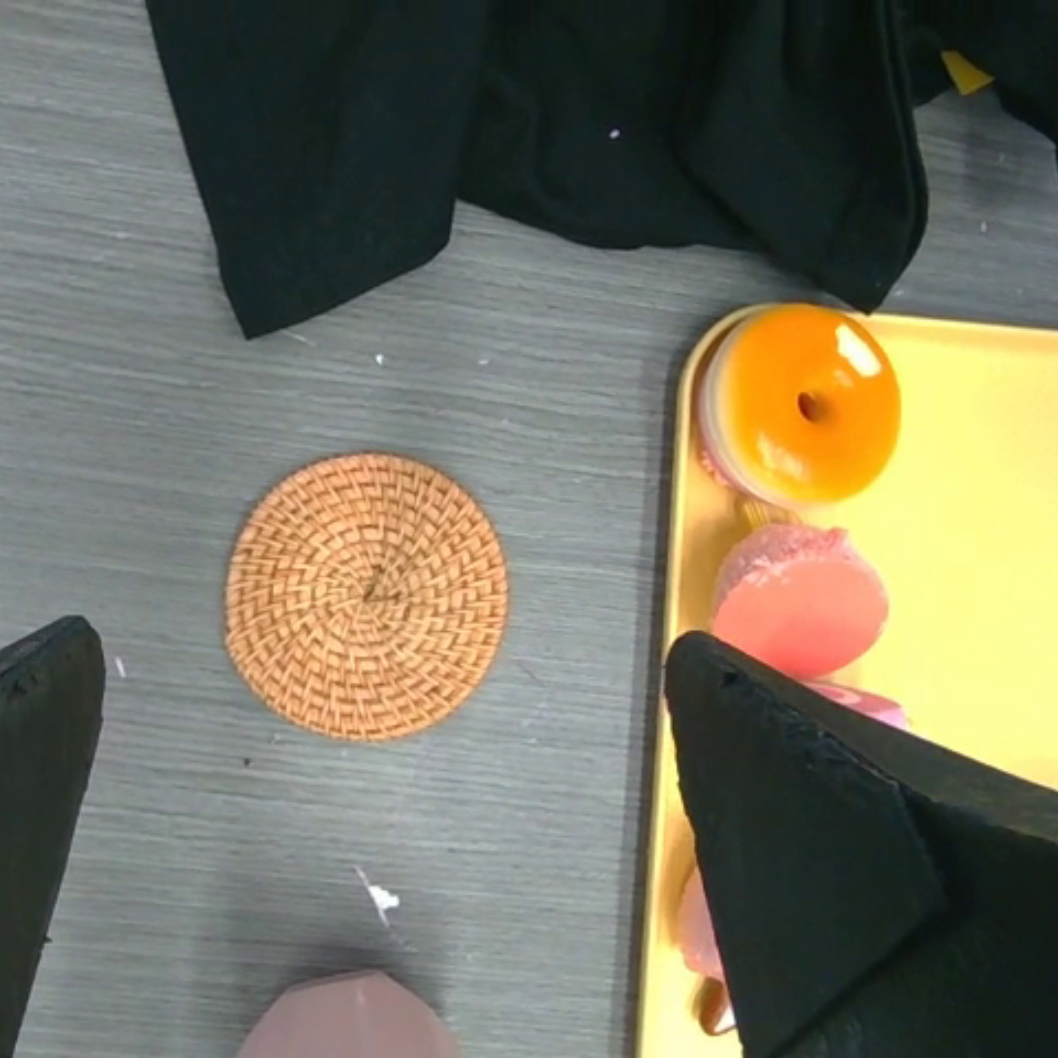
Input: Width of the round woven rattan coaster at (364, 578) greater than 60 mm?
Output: yes
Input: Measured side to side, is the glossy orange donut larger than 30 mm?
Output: yes
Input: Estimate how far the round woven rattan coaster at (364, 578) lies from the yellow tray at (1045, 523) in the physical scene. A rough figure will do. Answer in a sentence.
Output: The estimated distance from the round woven rattan coaster at (364, 578) to the yellow tray at (1045, 523) is 256 mm.
